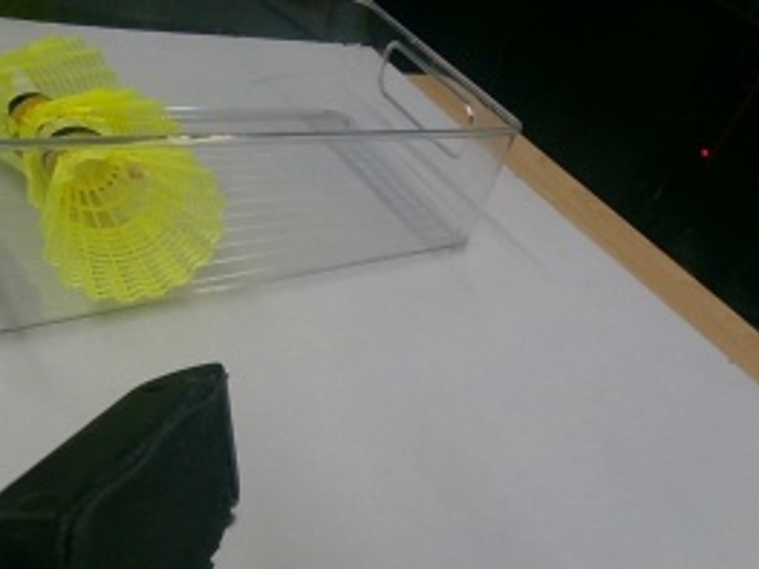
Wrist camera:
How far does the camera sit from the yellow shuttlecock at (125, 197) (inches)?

Roughly 8.5 in

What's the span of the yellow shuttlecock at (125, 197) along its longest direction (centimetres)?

Roughly 8.4 cm

